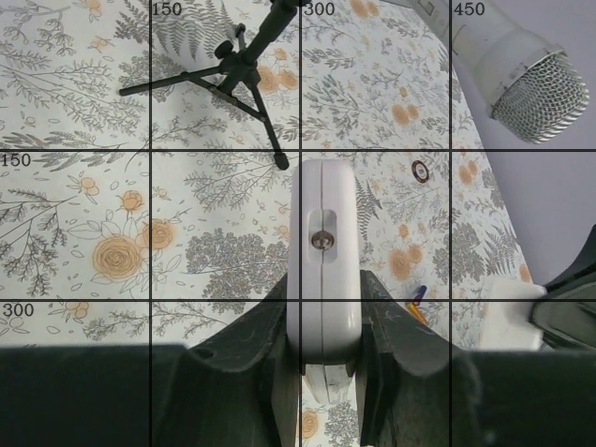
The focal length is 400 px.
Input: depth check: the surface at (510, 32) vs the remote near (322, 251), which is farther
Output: the surface at (510, 32)
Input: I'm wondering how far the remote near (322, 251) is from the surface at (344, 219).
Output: around 1.0 cm
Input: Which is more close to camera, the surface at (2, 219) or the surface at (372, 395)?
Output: the surface at (372, 395)
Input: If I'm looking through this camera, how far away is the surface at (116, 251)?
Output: around 37.5 cm
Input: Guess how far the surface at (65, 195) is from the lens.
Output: around 36.6 cm
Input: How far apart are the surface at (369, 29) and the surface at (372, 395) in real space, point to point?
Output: around 72.3 cm
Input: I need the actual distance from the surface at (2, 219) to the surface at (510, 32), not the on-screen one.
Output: around 38.1 cm
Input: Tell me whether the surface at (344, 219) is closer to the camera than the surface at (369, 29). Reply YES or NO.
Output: YES
